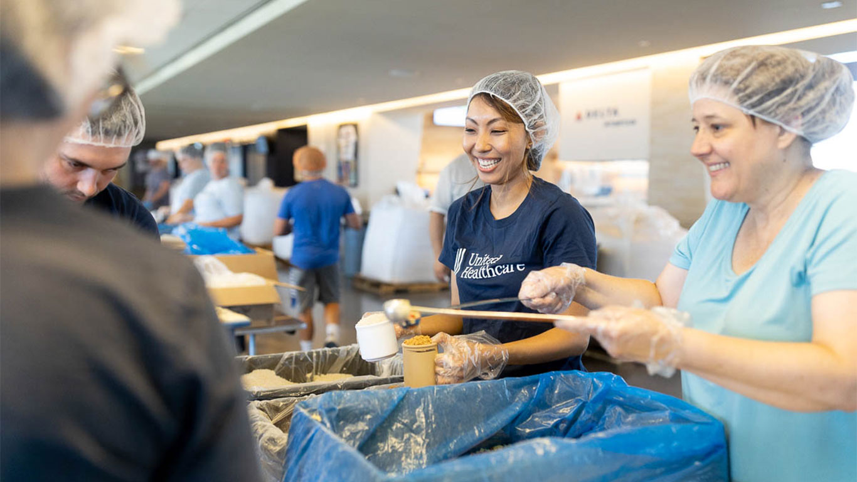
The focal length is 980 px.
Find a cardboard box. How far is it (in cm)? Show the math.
Pixel: (248, 292)
Opposite edges: (214, 302), (275, 263)
Size in the image = √((275 - 214)² + (302 - 263)²) = 72 px
Actual size ≈ 32.6 cm
Depth = focal length · actual size / size in the image = 980 · 32.6 / 72 = 443.7 cm
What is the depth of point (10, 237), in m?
1.28
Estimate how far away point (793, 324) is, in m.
1.93
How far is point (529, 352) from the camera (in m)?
2.47
